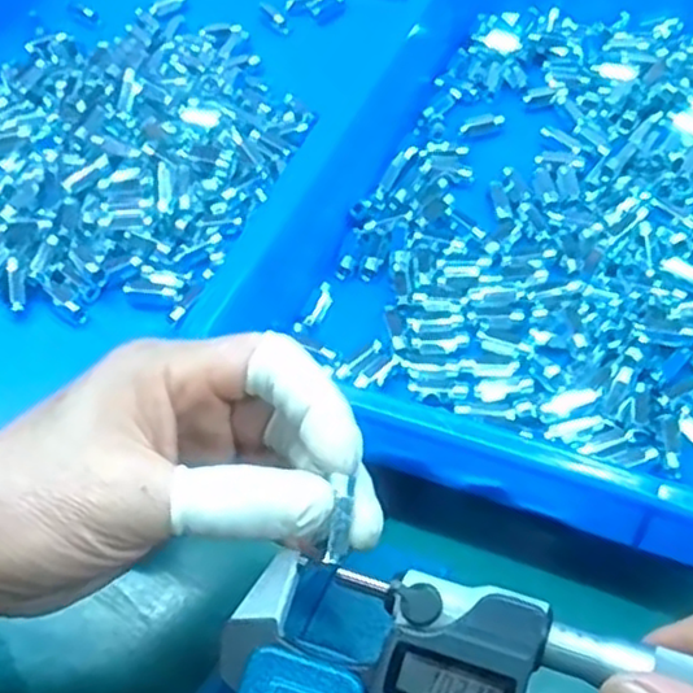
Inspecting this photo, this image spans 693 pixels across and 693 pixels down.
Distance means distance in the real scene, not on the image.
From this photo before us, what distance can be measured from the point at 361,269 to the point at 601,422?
14.7 centimetres

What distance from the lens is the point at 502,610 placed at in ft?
0.779

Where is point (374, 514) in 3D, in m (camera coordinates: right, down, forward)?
(0.009, 0.053, 0.270)

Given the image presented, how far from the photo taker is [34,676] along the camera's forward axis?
0.342 metres

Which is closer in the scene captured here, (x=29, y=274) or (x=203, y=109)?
(x=29, y=274)

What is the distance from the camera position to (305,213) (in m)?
0.412

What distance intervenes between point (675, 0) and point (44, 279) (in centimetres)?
39.6

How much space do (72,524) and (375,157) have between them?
299 millimetres

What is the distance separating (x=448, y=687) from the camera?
23.5 cm

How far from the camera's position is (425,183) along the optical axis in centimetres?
47.7

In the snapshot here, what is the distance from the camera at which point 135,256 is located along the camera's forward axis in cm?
45.9

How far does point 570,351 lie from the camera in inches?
15.60

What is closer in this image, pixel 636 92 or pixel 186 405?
pixel 186 405

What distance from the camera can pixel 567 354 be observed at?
396 mm

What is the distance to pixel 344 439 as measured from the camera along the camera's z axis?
10.43 inches

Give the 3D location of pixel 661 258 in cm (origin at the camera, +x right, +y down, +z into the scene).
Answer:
(15.5, -4.3, 42.3)

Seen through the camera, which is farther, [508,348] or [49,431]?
[508,348]

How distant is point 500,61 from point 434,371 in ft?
0.776

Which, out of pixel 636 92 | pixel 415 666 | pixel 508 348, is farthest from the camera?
pixel 636 92

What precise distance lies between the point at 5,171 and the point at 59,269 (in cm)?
8.8

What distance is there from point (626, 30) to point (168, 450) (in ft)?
1.367

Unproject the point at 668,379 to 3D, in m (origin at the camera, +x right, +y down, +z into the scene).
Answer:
(0.146, 0.015, 0.383)

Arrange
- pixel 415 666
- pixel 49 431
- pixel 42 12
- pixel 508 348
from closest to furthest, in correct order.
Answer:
pixel 415 666, pixel 49 431, pixel 508 348, pixel 42 12
